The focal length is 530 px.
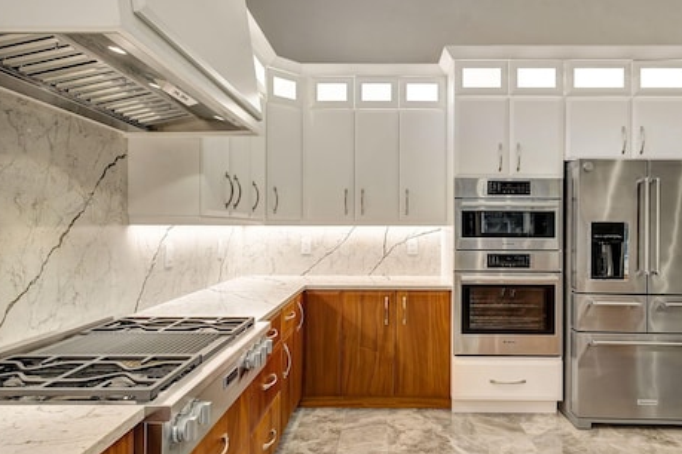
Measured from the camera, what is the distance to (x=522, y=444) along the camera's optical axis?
10.4 feet

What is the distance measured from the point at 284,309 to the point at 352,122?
1671 millimetres

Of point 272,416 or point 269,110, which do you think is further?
point 269,110

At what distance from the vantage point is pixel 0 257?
1768 millimetres

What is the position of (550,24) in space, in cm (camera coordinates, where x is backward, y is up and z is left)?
(-426, 170, -176)

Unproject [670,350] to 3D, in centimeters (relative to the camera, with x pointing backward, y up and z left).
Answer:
(-335, -82, -219)

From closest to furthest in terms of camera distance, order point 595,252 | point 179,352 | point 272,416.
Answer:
point 179,352, point 272,416, point 595,252

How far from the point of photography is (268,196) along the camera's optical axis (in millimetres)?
4032

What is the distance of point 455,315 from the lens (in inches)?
144

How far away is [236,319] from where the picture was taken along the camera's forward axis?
234cm

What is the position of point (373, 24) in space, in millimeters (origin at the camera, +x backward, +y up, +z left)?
(-4373, 1699, -279)

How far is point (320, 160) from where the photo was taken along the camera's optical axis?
408 cm

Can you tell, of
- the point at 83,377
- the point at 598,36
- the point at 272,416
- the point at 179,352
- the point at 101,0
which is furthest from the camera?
the point at 598,36

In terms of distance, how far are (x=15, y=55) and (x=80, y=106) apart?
0.57 meters

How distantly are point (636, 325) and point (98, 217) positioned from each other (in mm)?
3250

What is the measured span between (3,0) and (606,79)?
3540 mm

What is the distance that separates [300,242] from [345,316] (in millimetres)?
900

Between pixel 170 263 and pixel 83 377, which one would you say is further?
pixel 170 263

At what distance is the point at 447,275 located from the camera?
13.2 ft

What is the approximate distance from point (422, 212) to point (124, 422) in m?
3.08

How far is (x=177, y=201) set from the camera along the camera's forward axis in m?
2.64

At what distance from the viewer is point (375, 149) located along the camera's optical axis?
404cm

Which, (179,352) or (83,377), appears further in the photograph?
(179,352)
